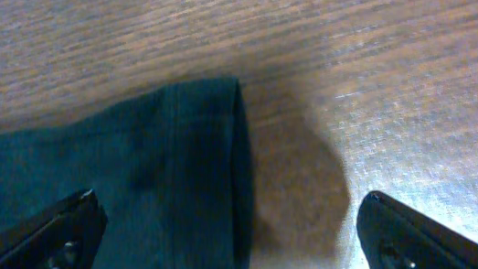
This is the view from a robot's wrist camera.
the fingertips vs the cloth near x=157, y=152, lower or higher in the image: Lower.
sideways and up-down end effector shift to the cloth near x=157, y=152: Left: 2.7 cm; up: 1.6 cm.
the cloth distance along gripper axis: 2.5 cm.
